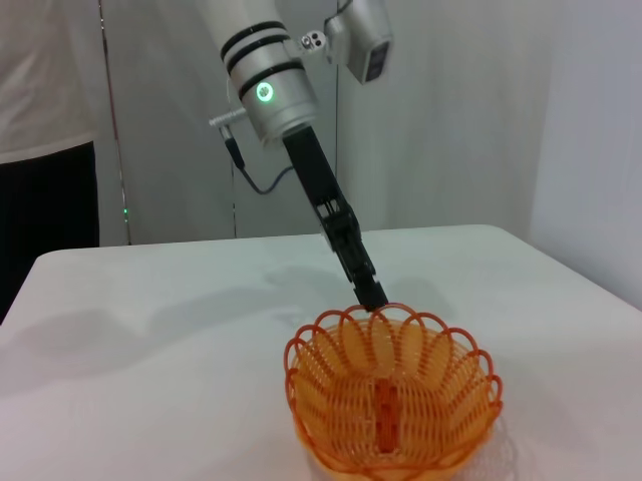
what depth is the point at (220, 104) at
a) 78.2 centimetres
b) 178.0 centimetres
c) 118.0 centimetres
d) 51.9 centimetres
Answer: b
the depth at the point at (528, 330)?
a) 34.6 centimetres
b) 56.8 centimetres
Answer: b
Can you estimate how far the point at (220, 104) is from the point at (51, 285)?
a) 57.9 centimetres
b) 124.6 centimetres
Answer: b
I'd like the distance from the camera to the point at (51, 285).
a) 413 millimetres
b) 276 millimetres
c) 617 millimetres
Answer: c
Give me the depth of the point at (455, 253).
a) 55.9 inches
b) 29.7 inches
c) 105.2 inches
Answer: b
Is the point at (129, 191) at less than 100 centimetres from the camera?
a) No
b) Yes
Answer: a
